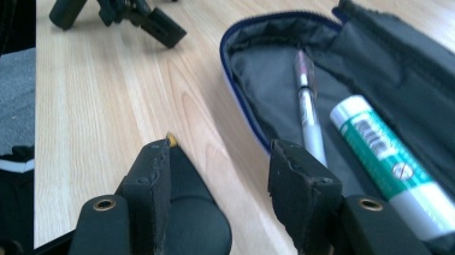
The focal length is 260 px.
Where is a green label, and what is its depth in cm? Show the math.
Pixel: (397, 172)
Edge pixels: (357, 115), (409, 189)
Size in pixels = √((409 - 357)² + (189 - 115)²) = 90 px
True size ≈ 5.5 cm
Depth = focal length × true size / size in pixels = 260 × 5.5 / 90 = 15.9 cm
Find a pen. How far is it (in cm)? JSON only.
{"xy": [312, 132], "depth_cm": 17.9}
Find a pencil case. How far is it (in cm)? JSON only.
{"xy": [377, 60], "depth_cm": 20.6}
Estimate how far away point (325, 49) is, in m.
0.244
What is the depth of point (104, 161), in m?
0.193
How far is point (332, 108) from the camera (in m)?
0.208
